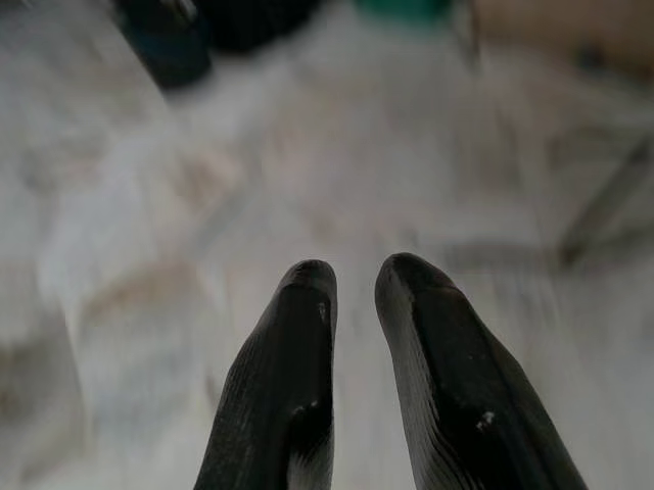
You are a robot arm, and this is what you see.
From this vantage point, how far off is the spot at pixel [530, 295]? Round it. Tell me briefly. Looking through the camera, the spot at pixel [530, 295] is about 83 centimetres away.
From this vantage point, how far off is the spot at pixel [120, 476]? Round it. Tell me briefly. Looking through the camera, the spot at pixel [120, 476] is about 78 centimetres away.
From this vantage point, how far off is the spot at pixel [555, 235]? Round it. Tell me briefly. Looking through the camera, the spot at pixel [555, 235] is about 87 centimetres away.
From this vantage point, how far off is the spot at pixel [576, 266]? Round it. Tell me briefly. Looking through the camera, the spot at pixel [576, 266] is about 84 centimetres away.
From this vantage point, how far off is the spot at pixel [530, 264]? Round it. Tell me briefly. Looking through the camera, the spot at pixel [530, 264] is about 85 centimetres away.
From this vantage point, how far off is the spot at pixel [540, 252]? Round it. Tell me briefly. Looking through the camera, the spot at pixel [540, 252] is about 86 centimetres away.
